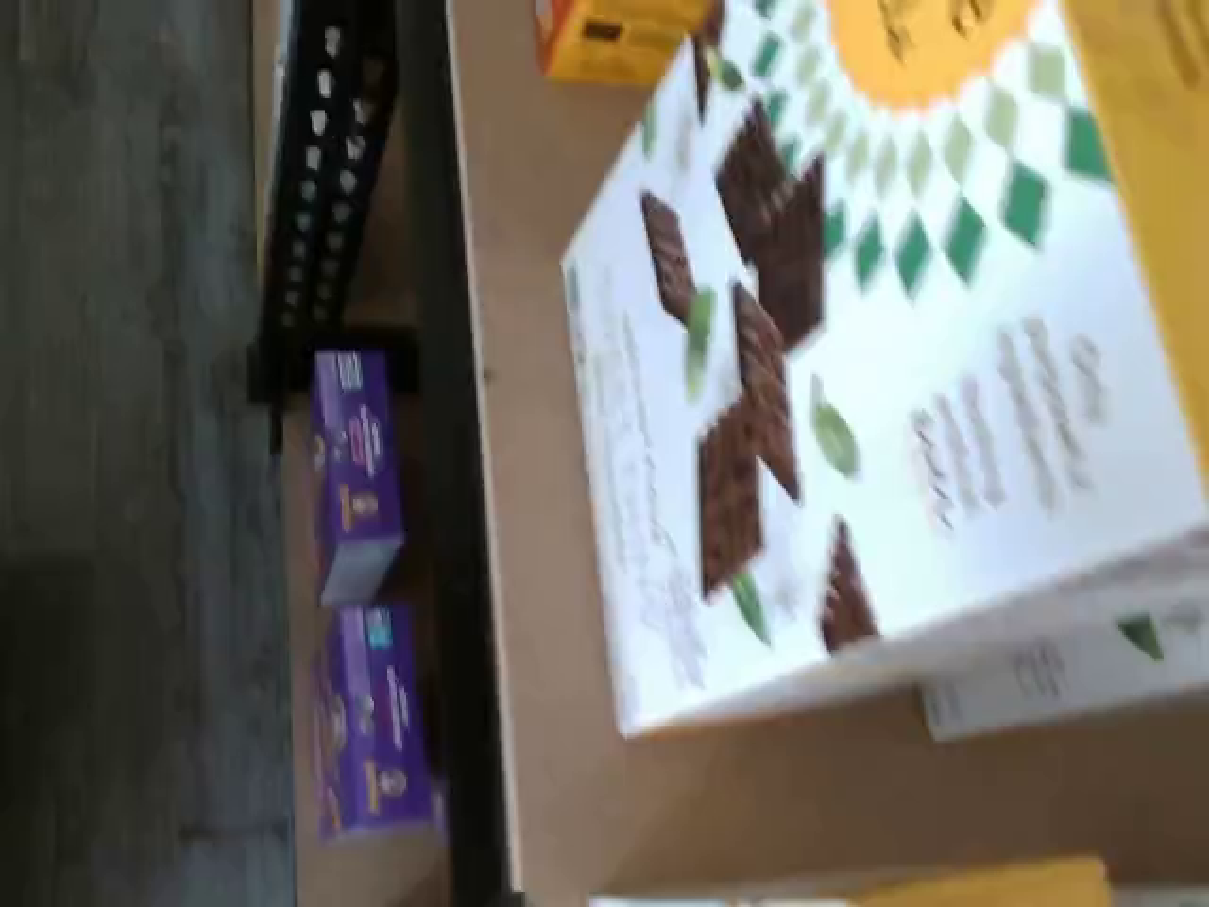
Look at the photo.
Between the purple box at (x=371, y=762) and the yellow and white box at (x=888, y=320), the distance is 60.3 cm.
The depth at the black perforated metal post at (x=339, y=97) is 65.6 cm.
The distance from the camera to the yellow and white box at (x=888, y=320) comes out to 17.9 cm.
